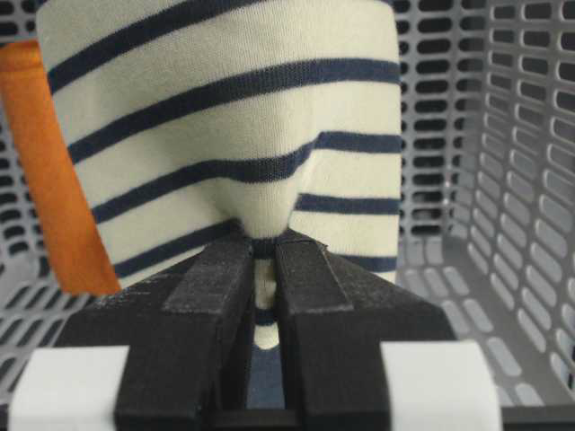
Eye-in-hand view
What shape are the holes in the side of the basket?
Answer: They are elongated slots with rounded ends.
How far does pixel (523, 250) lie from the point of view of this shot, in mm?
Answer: approx. 392 mm
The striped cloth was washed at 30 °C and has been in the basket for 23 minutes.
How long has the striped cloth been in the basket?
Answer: It has been in the basket for 23 minutes.
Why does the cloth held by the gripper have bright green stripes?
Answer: The stripes on that cloth are dark navy, not bright green.
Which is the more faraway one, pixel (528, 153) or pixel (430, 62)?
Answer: pixel (430, 62)
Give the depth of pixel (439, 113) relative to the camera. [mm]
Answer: approx. 454 mm
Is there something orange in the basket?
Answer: Yes, there is.
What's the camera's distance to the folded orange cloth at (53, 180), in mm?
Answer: approx. 363 mm
